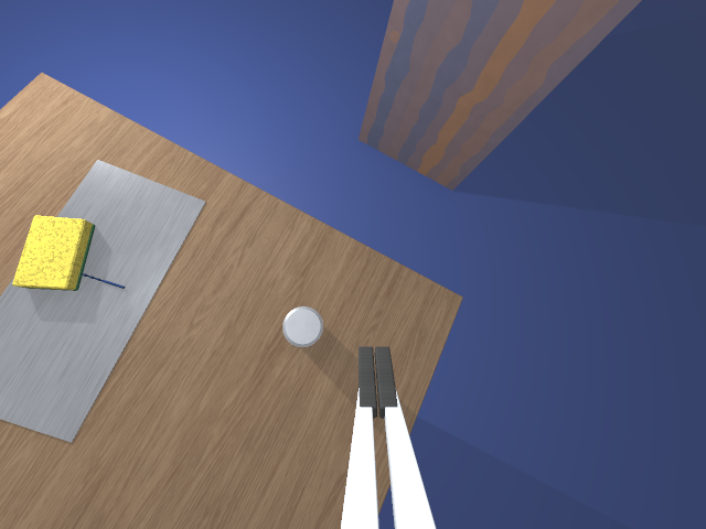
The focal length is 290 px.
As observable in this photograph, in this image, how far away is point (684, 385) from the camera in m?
1.480

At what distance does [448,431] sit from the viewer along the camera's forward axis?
1.259m

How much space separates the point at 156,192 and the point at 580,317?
6.000 feet

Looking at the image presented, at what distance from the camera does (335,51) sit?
5.425 ft

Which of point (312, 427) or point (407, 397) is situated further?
point (407, 397)

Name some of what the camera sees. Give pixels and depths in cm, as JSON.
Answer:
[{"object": "sponge", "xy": [54, 254], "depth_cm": 45.7}, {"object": "can", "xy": [302, 326], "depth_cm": 38.3}]

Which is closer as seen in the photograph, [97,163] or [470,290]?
[97,163]

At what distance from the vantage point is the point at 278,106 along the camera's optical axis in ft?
4.969

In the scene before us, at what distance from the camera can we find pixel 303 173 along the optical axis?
144.6 cm

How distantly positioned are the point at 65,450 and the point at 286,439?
0.312 metres

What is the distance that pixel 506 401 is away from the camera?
1.327 m

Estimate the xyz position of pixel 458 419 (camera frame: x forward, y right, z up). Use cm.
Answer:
(127.7, 45.9, -67.5)

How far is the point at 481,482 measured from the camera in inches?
48.45

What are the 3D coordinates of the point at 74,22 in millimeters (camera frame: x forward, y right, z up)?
(1456, -1383, 1202)

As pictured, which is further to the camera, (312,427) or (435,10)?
(435,10)

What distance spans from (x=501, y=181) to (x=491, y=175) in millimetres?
63

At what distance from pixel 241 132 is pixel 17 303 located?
4.006 ft

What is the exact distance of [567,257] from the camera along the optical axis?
5.108 feet
